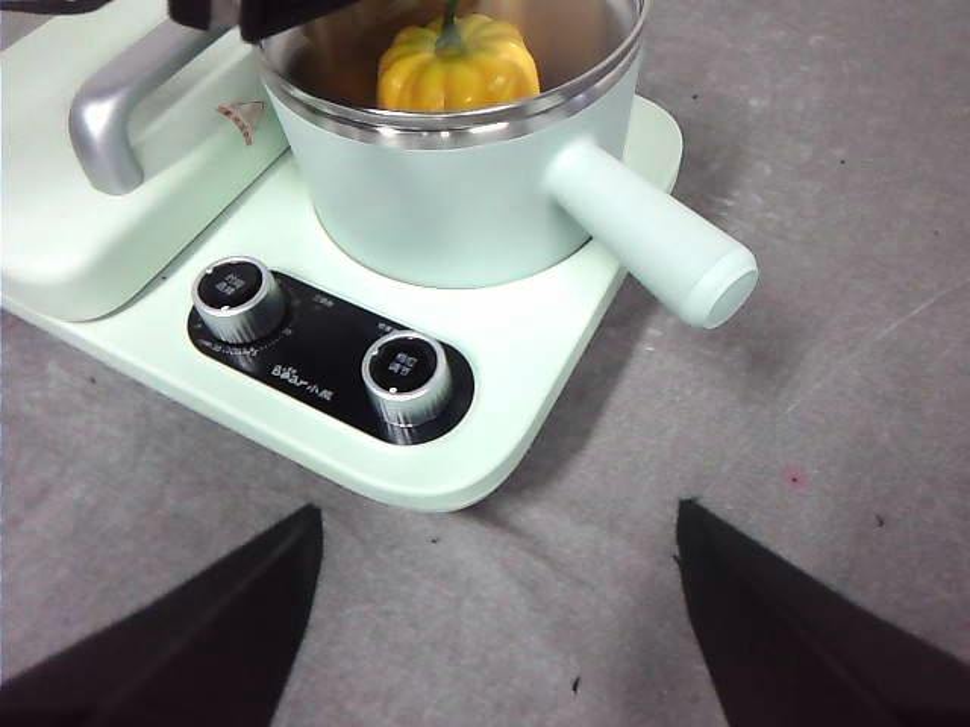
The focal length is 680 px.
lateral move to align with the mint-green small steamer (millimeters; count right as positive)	-16
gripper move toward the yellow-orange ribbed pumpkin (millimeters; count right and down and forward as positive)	(-18, -85, +232)
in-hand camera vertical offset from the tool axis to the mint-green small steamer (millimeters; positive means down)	-37
